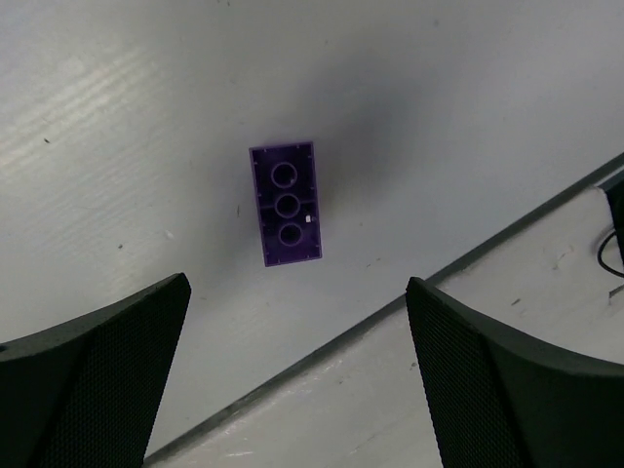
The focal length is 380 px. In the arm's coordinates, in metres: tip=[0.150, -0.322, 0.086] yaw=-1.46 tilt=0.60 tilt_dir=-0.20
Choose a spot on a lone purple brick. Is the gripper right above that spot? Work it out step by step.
Lone purple brick: at (285, 204)
Going straight down, the gripper lands at: (280, 244)
Gap right in the picture: about 0.002 m
Gap up in the picture: about 0.020 m
Picture right, in the arm's axes = (cos(yaw), sin(yaw)) = (cos(-1.46), sin(-1.46)) = (0.111, -0.994)
Picture up, in the arm's axes = (-sin(yaw), cos(yaw)) = (0.994, 0.111)
Move = gap right * picture right + gap up * picture up = 0.002 * (0.111, -0.994) + 0.020 * (0.994, 0.111) = (0.020, 0.000) m
New position = tip + move = (0.150, -0.322) + (0.020, 0.000) = (0.170, -0.322) m
Length of the move = sqrt(0.020^2 + 0.000^2) = 0.02000 m
Lined up (within 0.02 m)? 0.02000 >= 0.02, so no
